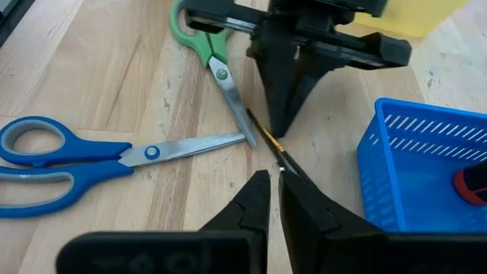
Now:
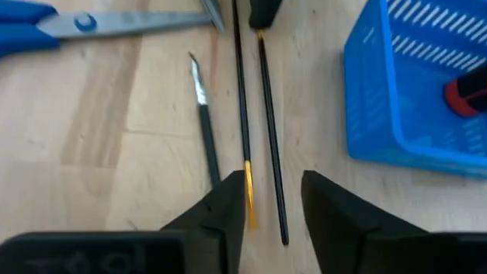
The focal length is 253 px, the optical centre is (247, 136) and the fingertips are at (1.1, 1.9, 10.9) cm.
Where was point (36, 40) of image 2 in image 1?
[117, 171]
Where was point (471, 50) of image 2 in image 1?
[473, 146]
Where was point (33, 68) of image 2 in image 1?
[114, 192]
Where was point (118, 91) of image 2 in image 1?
[176, 205]
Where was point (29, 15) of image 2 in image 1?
[114, 152]
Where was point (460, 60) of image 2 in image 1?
[464, 153]
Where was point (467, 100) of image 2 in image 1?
[476, 192]
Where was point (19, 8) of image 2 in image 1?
[108, 148]
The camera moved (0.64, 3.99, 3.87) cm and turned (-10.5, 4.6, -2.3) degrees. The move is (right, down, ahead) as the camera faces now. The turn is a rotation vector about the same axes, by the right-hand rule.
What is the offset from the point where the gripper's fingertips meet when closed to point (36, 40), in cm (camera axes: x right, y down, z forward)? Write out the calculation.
In image 1: (117, 171)
Lens distortion: small
Without the rotation = (117, 171) rotated by (10.5, -4.6, 2.3) degrees = (91, 119)
Parallax in y = 119 − 40 = 79 px
Pixels from centre = 119 − 136 = -17 px
Depth = (focal length × move down − pixels from centre × move ahead) ÷ parallax = (253 × 3.99 − (-17) × 3.87) ÷ 79 = (1009.47 − (-65.79)) ÷ 79 = 1075.26 ÷ 79 = 13.6 cm
Right of the camera ≈ -11.5 cm
Down from the camera ≈ -5.3 cm
From the fingertips = (right, down, depth) − fingertips = (-11.5, -5.3, 13.6) − (1.1, 1.9, 10.9) = (-12.6, -7.2, 2.7) cm
Between the fingers? no
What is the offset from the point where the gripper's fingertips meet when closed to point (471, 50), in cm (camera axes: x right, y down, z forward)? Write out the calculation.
In image 1: (473, 146)
Lens distortion: small
Without the rotation = (473, 146) rotated by (10.5, -4.6, 2.3) degrees = (440, 108)
Parallax in y = 108 − 50 = 58 px
Pixels from centre = 108 − 136 = -28 px
Depth = (focal length × move down − pixels from centre × move ahead) ÷ parallax = (253 × 3.99 − (-28) × 3.87) ÷ 58 = (1009.47 − (-108.36)) ÷ 58 = 1117.83 ÷ 58 = 19.3 cm
Right of the camera ≈ 17.4 cm
Down from the camera ≈ -6.7 cm
From the fingertips = (right, down, depth) − fingertips = (17.4, -6.7, 19.3) − (1.1, 1.9, 10.9) = (16.3, -8.6, 8.4) cm
Between the fingers? no
